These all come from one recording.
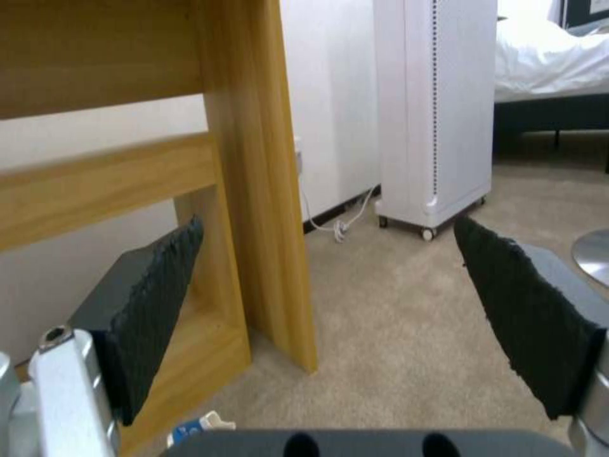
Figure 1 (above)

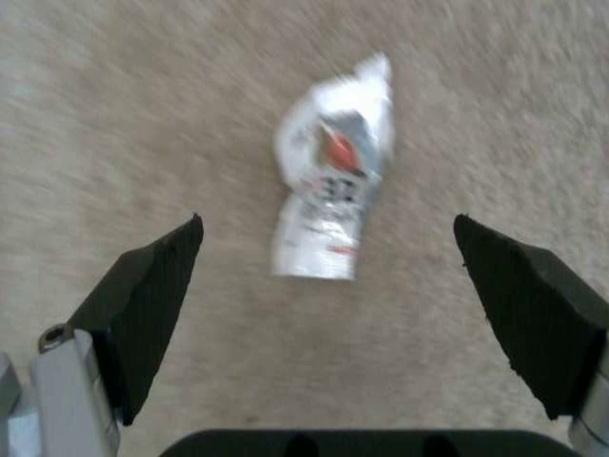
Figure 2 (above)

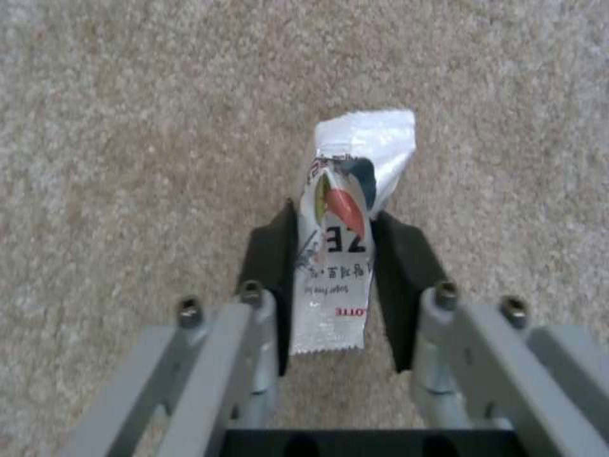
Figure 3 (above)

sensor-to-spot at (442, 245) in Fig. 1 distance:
1273mm
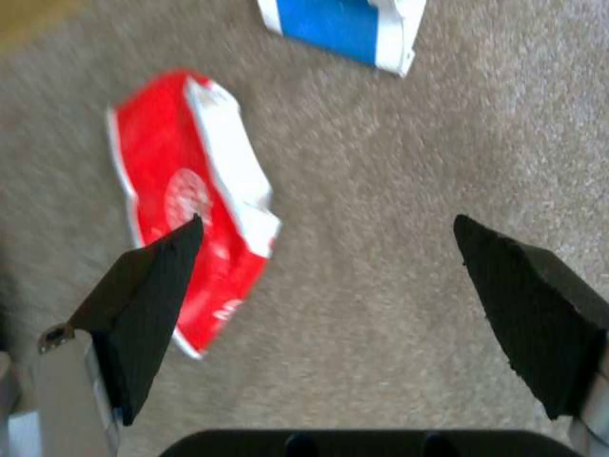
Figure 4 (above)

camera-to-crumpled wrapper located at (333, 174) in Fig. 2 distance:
172mm
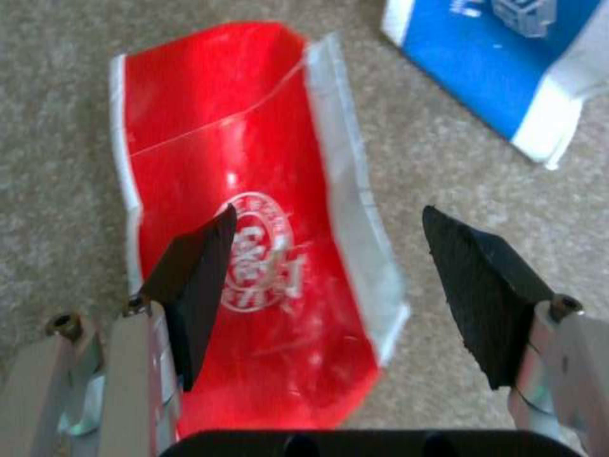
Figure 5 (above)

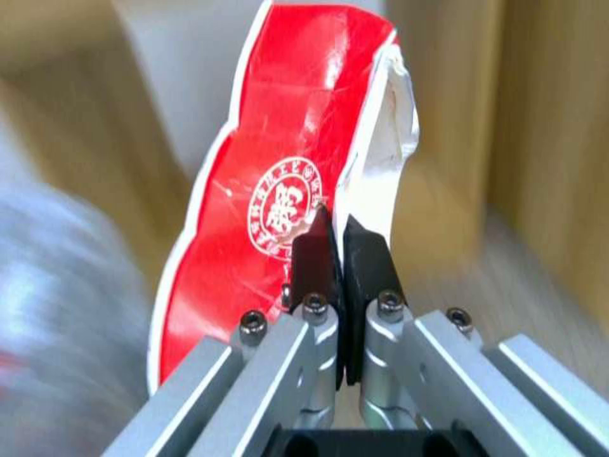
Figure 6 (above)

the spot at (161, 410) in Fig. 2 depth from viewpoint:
199mm
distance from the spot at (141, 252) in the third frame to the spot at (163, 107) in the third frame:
50mm
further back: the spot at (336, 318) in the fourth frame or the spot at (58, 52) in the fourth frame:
the spot at (58, 52) in the fourth frame
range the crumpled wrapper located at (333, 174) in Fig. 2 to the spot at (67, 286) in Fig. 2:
188mm
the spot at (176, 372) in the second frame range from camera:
198mm
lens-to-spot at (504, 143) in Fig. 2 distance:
174mm
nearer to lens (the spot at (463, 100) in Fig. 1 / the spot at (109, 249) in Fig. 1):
the spot at (109, 249) in Fig. 1
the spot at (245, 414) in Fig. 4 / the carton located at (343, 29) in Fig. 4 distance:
239mm
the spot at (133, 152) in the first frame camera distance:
619mm
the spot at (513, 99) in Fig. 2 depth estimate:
173mm
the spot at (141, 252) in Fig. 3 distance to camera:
134mm
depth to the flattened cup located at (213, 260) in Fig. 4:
215mm
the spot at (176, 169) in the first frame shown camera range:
678mm
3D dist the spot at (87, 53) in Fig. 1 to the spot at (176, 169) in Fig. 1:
276mm
